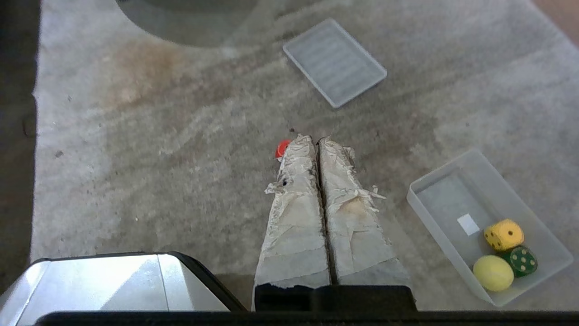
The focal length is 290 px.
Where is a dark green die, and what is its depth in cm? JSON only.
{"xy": [523, 261], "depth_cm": 56.1}
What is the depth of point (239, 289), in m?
0.653
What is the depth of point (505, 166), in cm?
68.7
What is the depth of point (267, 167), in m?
0.753
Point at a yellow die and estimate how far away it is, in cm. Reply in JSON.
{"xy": [503, 234], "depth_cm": 58.5}
